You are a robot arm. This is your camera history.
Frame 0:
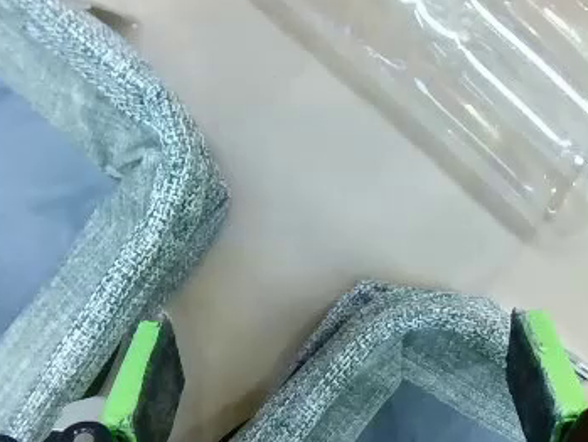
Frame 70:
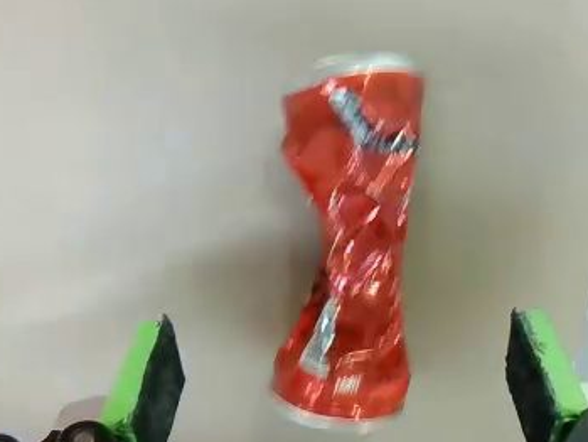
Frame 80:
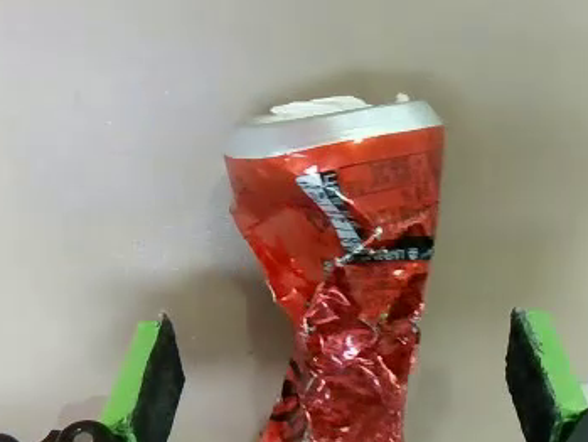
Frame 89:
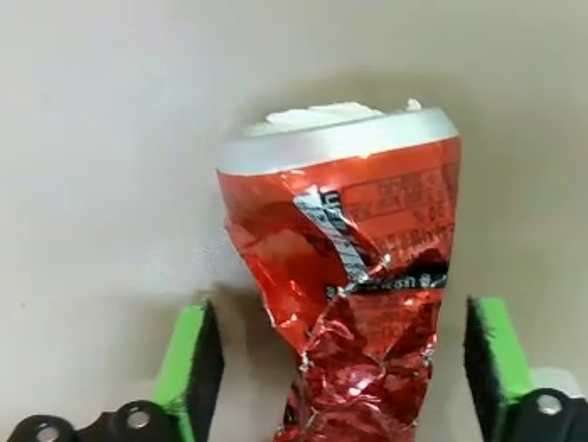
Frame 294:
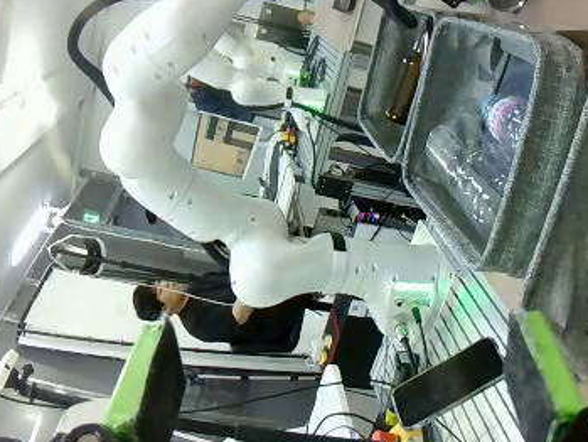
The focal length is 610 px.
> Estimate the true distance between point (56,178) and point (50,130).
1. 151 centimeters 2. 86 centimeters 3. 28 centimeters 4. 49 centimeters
4
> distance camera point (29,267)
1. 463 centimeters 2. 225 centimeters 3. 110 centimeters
1
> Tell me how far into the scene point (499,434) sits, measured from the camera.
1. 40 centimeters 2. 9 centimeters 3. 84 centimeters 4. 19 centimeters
3
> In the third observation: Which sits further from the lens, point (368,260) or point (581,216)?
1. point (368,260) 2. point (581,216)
2
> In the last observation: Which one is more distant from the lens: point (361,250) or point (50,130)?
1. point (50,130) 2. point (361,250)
1
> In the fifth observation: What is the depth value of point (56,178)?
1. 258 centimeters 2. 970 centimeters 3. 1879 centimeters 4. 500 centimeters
4
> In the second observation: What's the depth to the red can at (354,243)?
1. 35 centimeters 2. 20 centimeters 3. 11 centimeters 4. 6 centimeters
2
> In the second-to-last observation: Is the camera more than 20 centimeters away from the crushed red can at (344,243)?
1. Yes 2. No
2
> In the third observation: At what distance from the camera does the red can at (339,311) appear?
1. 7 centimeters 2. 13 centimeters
2
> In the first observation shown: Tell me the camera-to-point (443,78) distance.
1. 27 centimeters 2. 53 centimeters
1
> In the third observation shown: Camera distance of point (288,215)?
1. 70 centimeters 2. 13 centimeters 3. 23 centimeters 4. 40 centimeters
2
